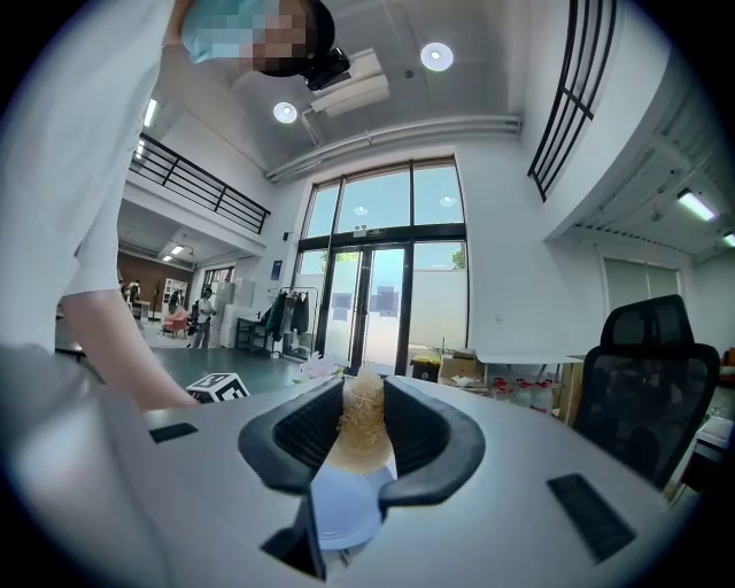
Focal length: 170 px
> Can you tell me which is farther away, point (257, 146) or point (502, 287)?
Point (257, 146)
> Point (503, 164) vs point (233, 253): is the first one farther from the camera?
No
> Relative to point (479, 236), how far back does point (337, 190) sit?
1.56 metres
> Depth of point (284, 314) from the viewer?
3.02 metres
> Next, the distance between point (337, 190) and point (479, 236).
3.24 metres
